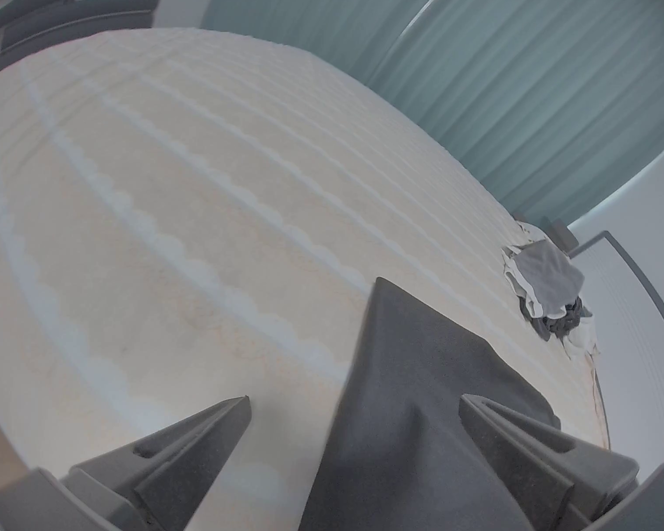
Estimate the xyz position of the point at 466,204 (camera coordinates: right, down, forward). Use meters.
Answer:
(0.356, -0.171, 0.543)

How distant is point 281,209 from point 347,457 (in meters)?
0.184

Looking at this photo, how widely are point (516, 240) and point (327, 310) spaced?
3.016ft

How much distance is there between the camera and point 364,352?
5.50 inches

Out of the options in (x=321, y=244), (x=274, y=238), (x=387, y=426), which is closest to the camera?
(x=387, y=426)

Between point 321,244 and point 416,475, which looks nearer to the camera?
point 416,475

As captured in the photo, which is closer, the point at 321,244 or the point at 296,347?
the point at 296,347

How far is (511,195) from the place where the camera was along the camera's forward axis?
50.66 inches

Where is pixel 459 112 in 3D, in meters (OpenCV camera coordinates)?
(0.758, -0.970, 1.137)

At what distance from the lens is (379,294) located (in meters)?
0.175

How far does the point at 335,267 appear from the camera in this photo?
18.3 centimetres

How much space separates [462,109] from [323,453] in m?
1.679

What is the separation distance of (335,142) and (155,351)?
1.124 feet

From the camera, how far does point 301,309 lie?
0.482 ft

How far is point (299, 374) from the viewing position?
12.0cm

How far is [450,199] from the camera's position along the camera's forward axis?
482 mm

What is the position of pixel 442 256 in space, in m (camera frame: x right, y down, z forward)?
(0.148, -0.015, 0.288)

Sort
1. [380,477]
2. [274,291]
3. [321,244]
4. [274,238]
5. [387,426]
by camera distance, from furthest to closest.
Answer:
[321,244], [274,238], [274,291], [387,426], [380,477]

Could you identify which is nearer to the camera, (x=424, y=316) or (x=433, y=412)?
(x=433, y=412)

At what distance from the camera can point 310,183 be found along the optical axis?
23.5 cm

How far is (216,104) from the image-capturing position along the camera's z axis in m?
0.248

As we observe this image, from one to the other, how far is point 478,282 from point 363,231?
21.7 cm

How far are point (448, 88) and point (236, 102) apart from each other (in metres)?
1.433
